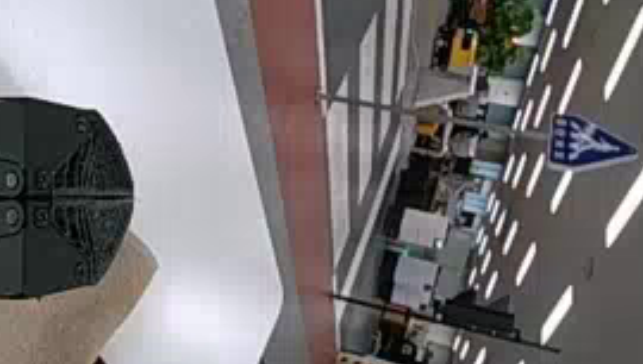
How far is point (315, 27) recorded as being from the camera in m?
3.26

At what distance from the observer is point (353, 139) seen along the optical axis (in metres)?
4.92

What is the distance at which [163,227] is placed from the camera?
1.550 ft

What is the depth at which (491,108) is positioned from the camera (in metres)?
11.31

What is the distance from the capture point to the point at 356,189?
5512mm

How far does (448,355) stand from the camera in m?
9.16

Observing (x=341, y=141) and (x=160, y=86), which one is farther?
(x=341, y=141)

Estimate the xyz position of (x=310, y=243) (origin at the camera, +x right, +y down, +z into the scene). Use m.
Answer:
(-0.093, 0.520, 4.319)

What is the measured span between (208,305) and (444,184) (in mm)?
9139

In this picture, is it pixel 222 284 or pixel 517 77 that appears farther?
pixel 517 77

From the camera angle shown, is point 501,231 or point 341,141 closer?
point 341,141

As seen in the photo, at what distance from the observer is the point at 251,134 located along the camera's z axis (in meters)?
2.66

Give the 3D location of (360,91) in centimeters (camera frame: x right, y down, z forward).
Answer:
(35.9, -83.7, 482.9)

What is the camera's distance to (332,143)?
13.865 feet

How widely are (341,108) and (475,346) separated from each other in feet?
21.01

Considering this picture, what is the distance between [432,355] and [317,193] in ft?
20.12

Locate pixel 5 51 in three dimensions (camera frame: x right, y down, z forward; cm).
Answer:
(-17.4, -7.2, 27.8)

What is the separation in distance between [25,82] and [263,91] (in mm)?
2421

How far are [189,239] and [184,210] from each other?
0.125 ft

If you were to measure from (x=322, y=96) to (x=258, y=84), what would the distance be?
3.114 feet

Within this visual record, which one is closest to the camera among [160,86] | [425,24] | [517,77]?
[160,86]

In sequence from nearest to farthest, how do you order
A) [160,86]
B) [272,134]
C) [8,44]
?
[8,44] → [160,86] → [272,134]

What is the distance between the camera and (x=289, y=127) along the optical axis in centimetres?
319.6
